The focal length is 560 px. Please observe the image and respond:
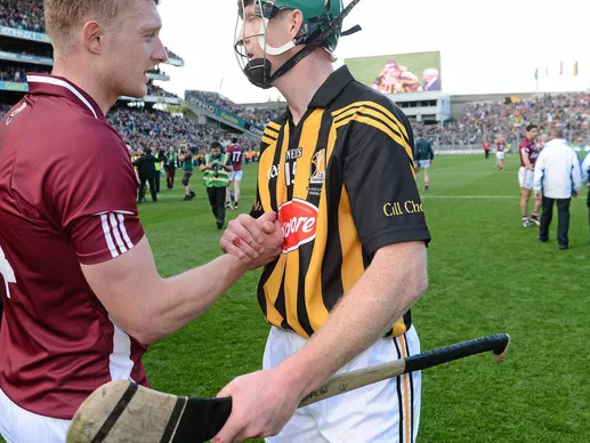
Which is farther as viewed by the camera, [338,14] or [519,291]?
[519,291]

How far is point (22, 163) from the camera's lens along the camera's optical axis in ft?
5.53

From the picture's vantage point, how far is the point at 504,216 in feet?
47.8

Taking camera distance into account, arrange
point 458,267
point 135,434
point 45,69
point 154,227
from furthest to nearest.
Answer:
point 45,69 → point 154,227 → point 458,267 → point 135,434

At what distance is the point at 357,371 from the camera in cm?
167

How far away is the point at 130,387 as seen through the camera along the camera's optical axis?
1.21 m

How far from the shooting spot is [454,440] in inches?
164

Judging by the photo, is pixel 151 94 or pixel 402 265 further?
pixel 151 94

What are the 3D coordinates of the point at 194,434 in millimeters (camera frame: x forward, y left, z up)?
(1310, 229, -484)

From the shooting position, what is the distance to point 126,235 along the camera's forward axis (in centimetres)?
165

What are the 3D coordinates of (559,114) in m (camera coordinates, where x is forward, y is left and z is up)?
(69.56, -32.79, 13.24)

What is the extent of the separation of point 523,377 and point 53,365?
4418 mm

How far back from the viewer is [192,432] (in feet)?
4.28

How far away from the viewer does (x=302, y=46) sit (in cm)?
208

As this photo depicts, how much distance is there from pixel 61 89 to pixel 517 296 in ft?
23.0

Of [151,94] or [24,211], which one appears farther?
[151,94]

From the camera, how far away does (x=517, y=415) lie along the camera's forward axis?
4.44 meters

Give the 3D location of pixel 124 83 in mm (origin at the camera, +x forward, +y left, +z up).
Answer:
(1990, 607, 491)

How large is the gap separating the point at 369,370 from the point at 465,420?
122 inches

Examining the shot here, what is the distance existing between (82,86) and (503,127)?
74732 millimetres

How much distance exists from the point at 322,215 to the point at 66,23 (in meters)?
1.09

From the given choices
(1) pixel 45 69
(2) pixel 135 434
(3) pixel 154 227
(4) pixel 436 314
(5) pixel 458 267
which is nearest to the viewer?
(2) pixel 135 434

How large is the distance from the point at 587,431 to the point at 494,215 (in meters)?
11.2
